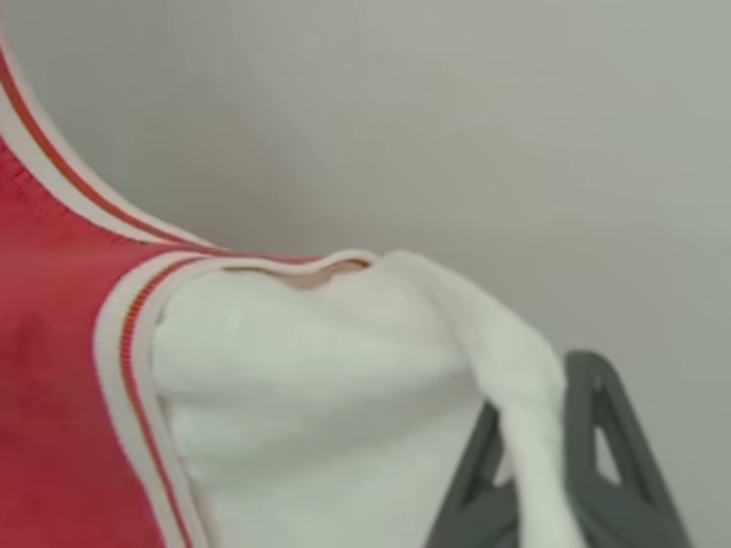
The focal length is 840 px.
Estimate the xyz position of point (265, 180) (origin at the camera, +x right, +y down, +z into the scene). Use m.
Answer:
(-0.041, -0.039, 0.369)

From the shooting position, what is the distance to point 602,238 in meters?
0.297

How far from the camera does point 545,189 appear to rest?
0.300 meters

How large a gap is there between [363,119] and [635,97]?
0.107 metres

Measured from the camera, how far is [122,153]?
40.5 cm

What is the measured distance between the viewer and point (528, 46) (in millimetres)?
274

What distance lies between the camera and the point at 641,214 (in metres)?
0.284

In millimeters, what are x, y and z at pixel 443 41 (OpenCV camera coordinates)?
(27, -80, 291)

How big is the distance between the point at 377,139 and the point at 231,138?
0.230ft

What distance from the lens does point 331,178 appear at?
0.349m

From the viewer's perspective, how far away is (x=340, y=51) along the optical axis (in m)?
0.315

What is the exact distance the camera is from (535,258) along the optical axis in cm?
31.8

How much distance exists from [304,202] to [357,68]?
7.0 centimetres

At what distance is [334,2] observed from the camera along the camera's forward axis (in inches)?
12.04

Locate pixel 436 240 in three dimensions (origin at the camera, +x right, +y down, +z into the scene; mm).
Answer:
(29, -14, 338)
